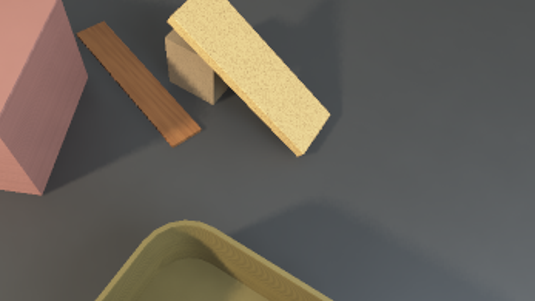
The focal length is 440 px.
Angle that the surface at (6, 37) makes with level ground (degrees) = 0
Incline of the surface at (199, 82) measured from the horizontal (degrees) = 90
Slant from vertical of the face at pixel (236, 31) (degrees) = 60
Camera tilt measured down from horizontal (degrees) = 56
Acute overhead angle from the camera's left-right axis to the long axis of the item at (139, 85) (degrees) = 49
